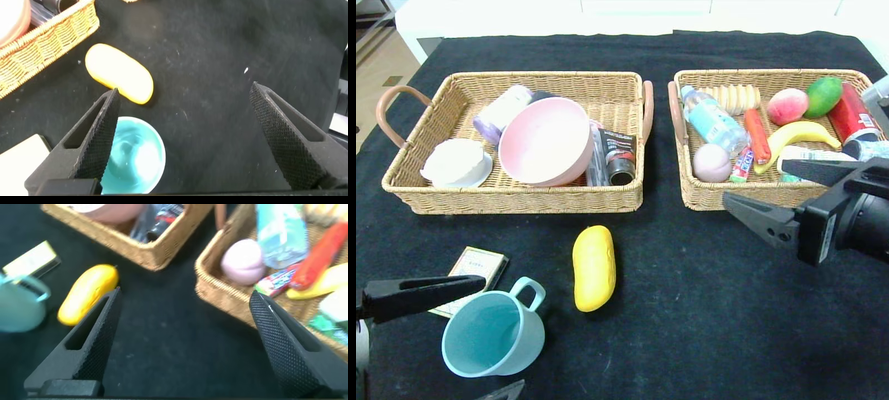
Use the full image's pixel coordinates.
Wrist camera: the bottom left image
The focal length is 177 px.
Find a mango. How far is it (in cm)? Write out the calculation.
Pixel: (86, 293)
Opposite edges: (58, 319), (114, 266)
Apparent size = √((114 - 58)² + (319 - 266)²) = 77 px
Physical size ≈ 12.7 cm
Depth = focal length × physical size / apparent size = 177 × 12.7 / 77 = 29.2 cm
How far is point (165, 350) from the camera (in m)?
0.270
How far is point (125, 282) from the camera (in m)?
0.330
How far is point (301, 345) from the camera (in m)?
0.081
